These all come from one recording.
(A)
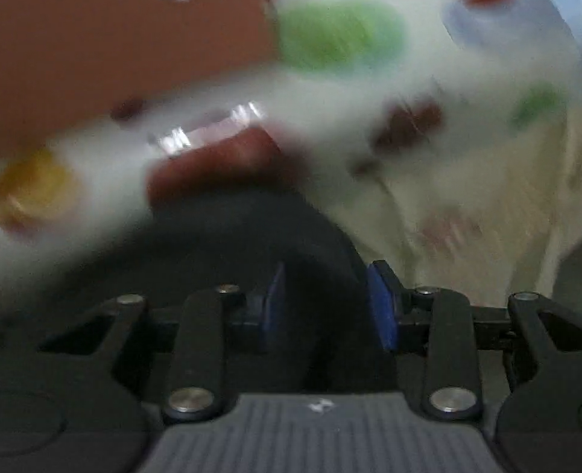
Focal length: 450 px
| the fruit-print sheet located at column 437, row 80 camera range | 231 millimeters. |
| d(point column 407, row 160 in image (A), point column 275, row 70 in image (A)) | 93 millimeters. |
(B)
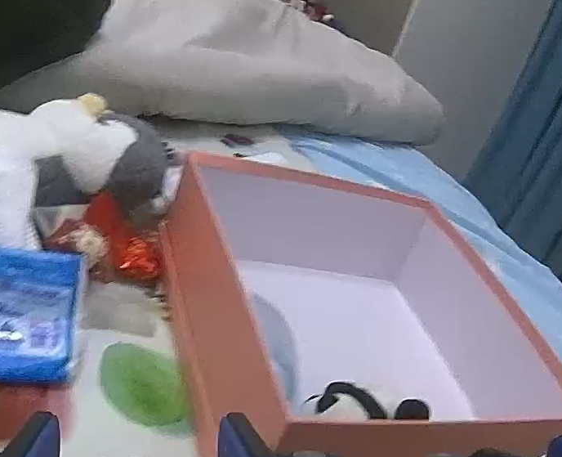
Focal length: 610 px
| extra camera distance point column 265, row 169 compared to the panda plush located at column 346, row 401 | 171 millimeters. |
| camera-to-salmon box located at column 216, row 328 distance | 444 millimeters. |
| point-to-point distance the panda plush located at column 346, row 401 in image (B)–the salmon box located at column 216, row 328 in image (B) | 115 millimeters. |
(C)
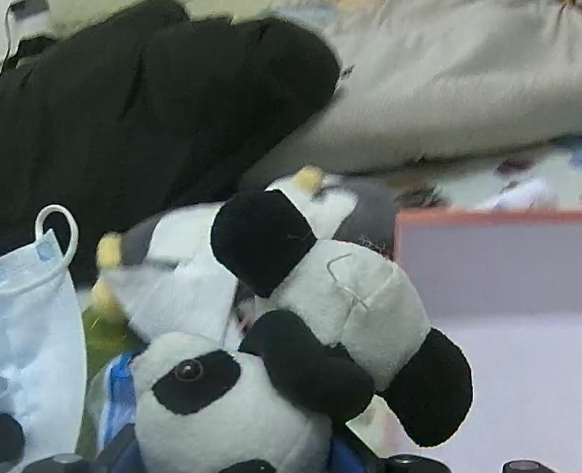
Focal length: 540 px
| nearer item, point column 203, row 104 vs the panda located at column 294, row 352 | The panda located at column 294, row 352. |
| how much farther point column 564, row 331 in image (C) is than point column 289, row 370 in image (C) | 351 millimeters. |
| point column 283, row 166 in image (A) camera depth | 238 millimeters. |
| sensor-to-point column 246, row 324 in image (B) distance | 394 millimeters. |
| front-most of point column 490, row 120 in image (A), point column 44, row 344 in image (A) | Point column 44, row 344 in image (A). |
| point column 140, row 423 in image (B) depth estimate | 429 millimeters. |
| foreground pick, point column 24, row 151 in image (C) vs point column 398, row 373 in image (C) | Point column 398, row 373 in image (C). |
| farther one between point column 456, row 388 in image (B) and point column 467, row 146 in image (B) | Point column 467, row 146 in image (B). |
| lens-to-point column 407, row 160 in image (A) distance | 249 millimeters. |
